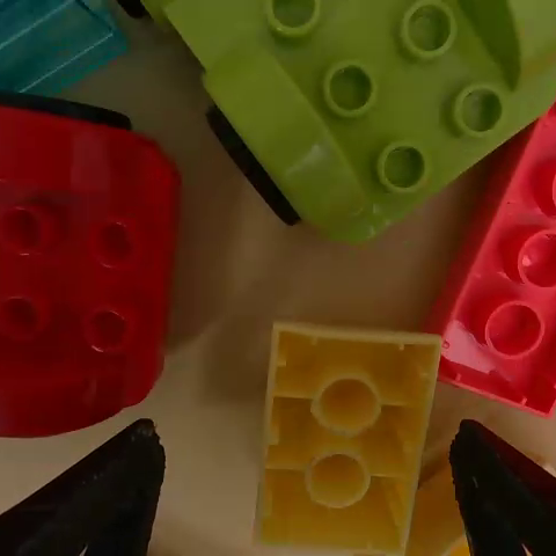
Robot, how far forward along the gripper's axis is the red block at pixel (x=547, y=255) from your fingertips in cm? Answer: 2.3 cm
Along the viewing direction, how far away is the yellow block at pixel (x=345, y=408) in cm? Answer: 9.1 cm
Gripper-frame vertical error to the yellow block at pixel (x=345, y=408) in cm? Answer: up by 1.0 cm
